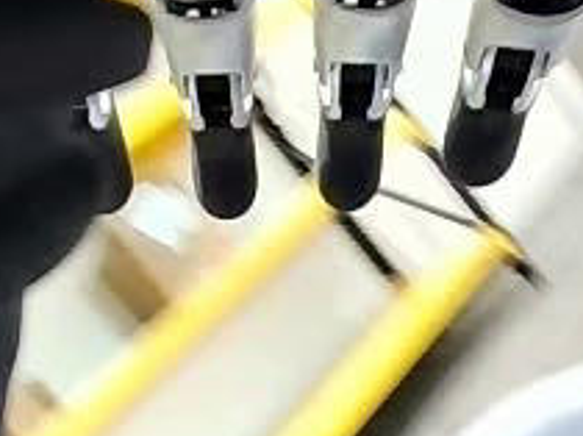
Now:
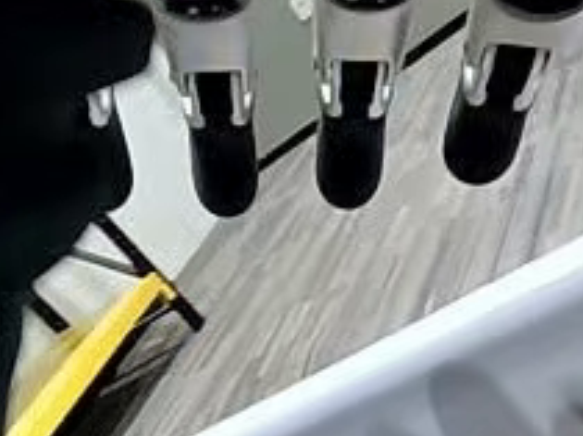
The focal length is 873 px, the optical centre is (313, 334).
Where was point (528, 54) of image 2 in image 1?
on the gripper
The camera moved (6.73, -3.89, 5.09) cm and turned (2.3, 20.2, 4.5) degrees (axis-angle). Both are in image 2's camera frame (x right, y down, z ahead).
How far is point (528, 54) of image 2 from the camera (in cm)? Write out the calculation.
Same point in image 1: it moves with the camera, so can't triangulate
Estimated depth ≈ 14.6 cm
